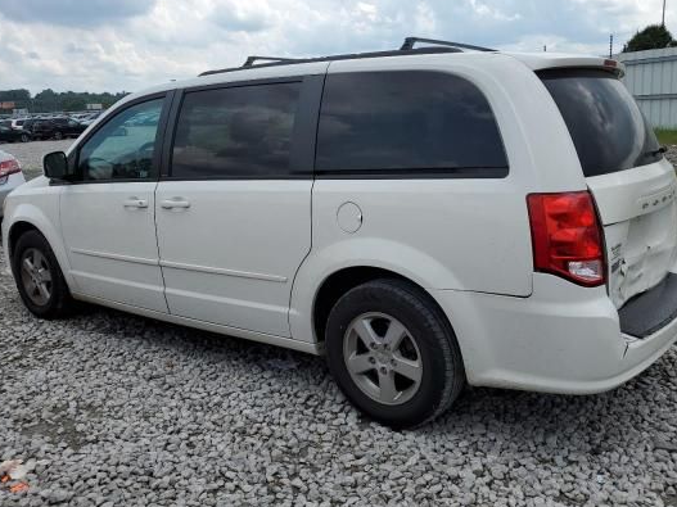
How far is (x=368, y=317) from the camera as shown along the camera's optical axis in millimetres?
3128

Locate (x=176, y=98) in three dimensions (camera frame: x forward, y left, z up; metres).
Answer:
(4.02, 1.01, 0.97)

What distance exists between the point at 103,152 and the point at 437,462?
3.06 metres

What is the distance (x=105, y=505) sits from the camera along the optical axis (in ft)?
9.00

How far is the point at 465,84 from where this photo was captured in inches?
112

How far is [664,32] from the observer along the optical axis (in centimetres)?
2863

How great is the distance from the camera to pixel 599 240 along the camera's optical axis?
8.58ft

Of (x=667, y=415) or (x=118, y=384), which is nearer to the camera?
(x=667, y=415)

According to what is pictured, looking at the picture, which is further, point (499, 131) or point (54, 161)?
point (54, 161)

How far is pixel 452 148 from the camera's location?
285cm

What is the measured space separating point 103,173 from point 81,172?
0.27m

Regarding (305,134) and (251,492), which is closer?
(251,492)

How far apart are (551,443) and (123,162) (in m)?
3.11

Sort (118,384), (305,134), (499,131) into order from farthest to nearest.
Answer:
1. (118,384)
2. (305,134)
3. (499,131)

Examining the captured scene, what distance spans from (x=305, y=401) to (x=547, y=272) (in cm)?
160

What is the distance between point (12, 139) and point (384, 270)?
39251 millimetres

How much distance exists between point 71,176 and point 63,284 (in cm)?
88

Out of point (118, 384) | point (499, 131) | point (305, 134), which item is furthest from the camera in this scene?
point (118, 384)

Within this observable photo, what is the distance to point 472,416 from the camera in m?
3.30

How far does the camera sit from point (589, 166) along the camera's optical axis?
271cm

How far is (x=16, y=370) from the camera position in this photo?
422 cm

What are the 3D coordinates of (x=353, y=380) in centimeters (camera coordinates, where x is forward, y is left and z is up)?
(326, -8, -64)

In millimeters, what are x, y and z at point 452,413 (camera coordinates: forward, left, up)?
(3341, -593, -833)
